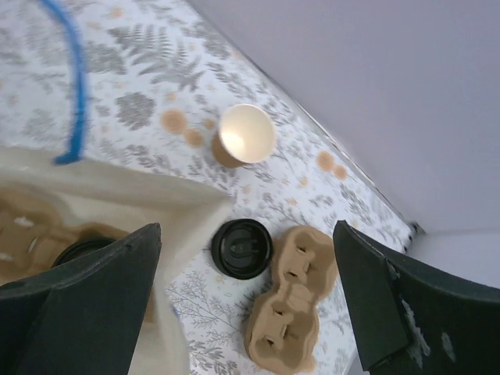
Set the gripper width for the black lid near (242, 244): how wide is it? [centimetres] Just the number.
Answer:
9.3
